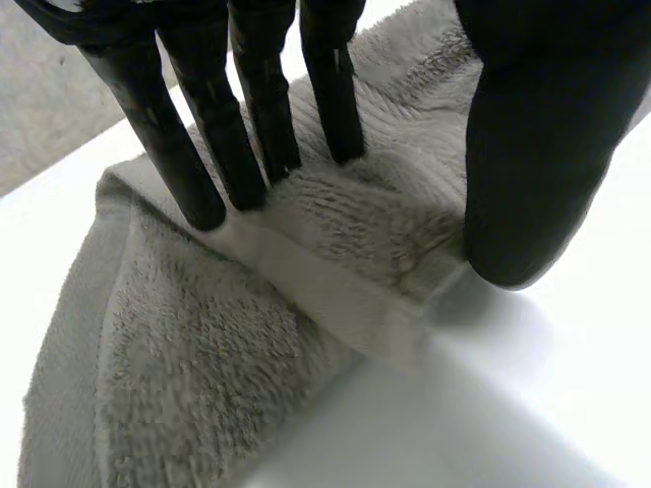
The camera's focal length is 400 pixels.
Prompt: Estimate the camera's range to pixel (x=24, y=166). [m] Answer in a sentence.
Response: Pixel (x=24, y=166) is at a depth of 0.554 m.

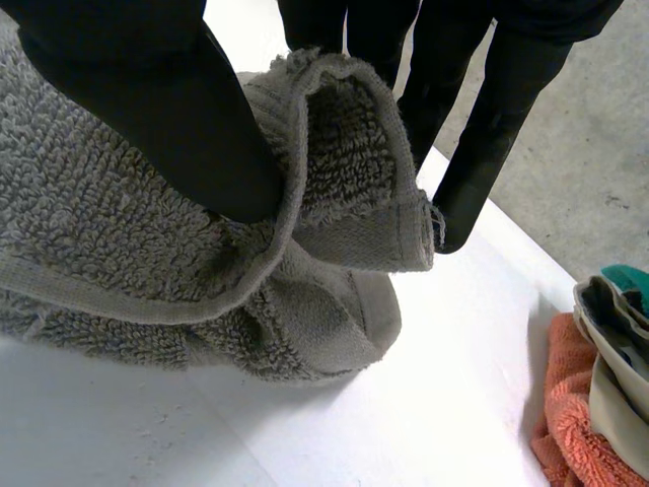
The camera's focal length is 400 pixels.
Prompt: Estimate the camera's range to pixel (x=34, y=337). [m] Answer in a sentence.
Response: Pixel (x=34, y=337) is at a depth of 0.125 m.

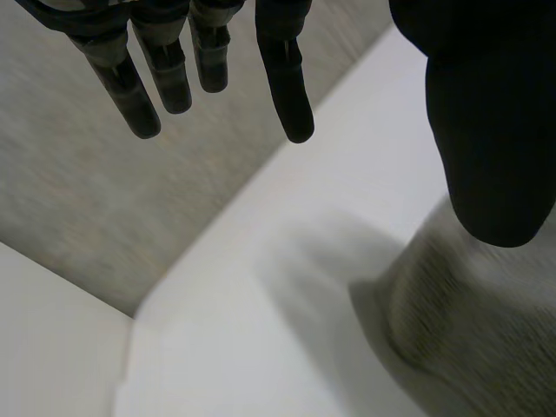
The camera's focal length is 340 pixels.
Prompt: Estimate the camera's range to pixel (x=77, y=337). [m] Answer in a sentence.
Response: Pixel (x=77, y=337) is at a depth of 0.417 m.

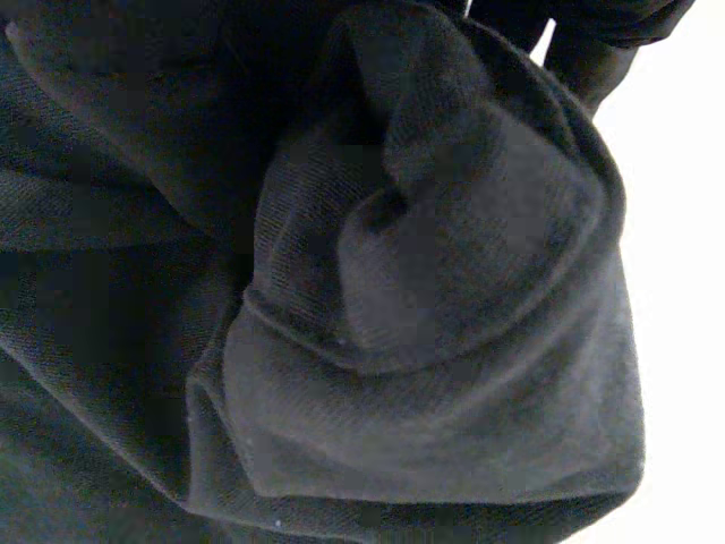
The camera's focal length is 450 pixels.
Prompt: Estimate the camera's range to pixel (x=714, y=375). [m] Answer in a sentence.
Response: Pixel (x=714, y=375) is at a depth of 0.564 m.

